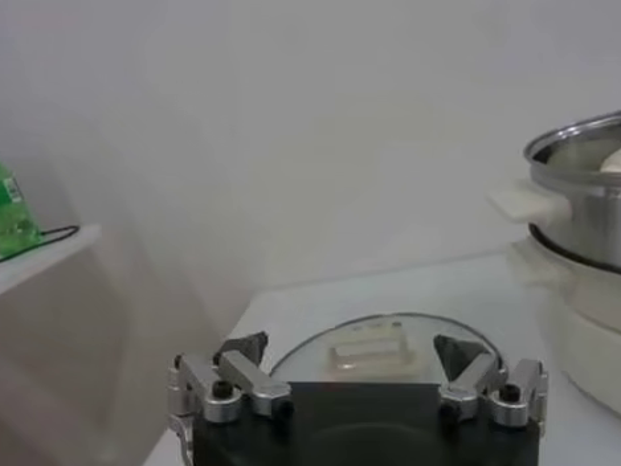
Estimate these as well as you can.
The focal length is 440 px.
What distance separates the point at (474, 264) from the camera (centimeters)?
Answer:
68.8
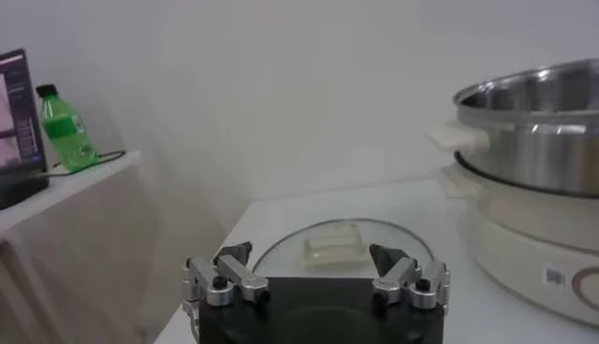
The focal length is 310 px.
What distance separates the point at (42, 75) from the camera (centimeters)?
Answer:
78.3
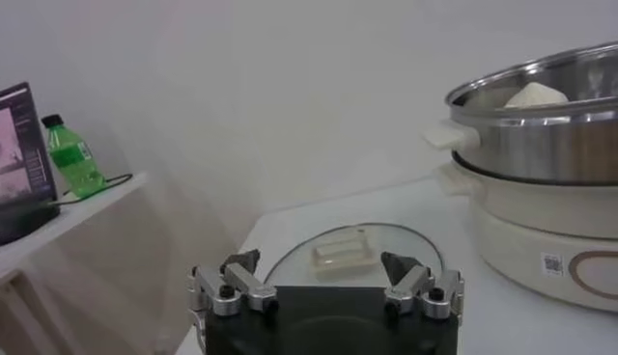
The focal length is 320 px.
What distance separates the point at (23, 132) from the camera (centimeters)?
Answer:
67.5
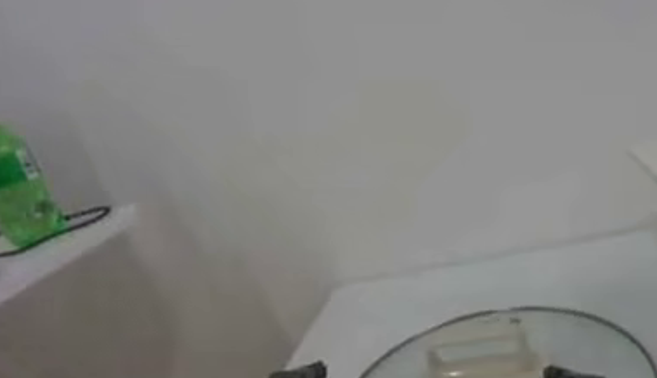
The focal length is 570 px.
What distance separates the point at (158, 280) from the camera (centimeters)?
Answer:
94.5
